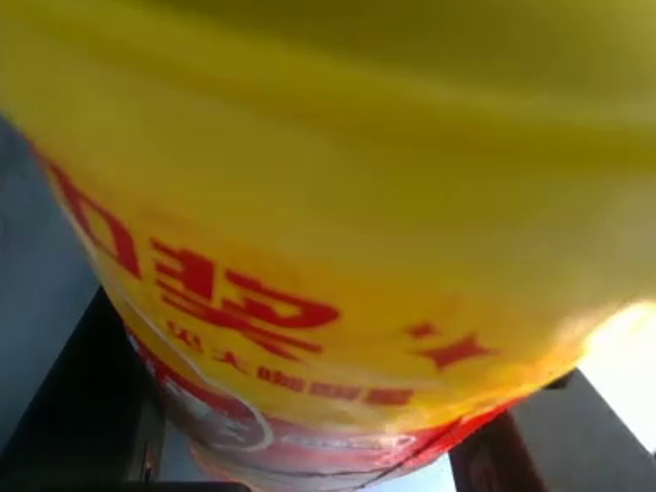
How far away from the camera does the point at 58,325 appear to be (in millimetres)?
288

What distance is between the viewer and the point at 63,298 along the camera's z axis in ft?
0.970

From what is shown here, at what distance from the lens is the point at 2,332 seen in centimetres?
28.0

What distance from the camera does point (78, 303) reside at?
296 mm

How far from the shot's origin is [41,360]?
27.6 cm

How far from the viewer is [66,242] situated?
0.312 metres

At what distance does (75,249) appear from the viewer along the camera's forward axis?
0.311 metres

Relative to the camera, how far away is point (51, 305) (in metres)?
0.293

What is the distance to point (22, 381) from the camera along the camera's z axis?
0.269 meters
